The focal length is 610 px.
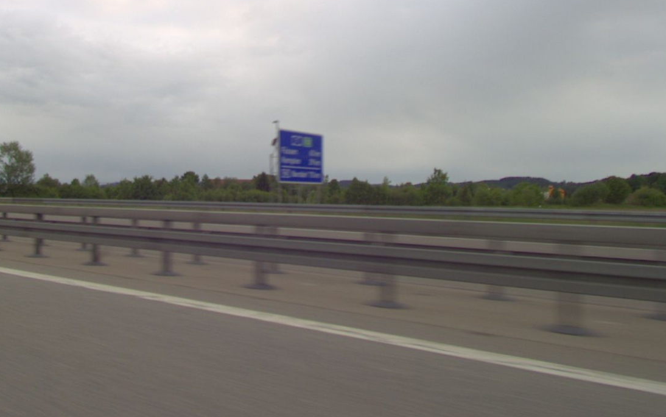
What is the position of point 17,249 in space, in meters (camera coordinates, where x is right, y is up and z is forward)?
(-8.18, -1.08, 14.81)

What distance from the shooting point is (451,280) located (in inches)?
270

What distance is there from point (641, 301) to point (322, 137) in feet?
86.8

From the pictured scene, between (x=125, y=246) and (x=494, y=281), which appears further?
(x=125, y=246)

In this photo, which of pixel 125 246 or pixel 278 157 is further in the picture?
pixel 278 157

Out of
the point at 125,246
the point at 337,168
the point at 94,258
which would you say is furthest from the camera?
the point at 337,168

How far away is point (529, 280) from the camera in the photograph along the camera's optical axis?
6.47m

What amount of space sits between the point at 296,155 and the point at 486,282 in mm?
23686

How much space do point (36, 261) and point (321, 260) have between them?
6.85 m

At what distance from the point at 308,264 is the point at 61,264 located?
6.09 m

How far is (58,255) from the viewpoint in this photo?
13377 mm

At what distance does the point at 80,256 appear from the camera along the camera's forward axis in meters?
13.4

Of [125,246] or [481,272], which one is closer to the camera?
[481,272]

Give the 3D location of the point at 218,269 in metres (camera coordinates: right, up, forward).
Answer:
(-2.33, -1.19, 12.17)

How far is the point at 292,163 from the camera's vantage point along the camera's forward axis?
29716 mm

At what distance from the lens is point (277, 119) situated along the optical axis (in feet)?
96.1

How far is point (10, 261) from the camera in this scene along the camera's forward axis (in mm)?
11068

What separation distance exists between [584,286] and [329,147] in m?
25.5

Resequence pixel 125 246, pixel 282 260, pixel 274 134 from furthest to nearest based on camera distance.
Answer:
pixel 274 134 → pixel 125 246 → pixel 282 260

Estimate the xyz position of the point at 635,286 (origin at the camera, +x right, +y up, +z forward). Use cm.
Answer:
(269, -67, 607)

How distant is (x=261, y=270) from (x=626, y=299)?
735cm

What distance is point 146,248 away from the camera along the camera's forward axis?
9.51m

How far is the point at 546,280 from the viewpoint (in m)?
6.45
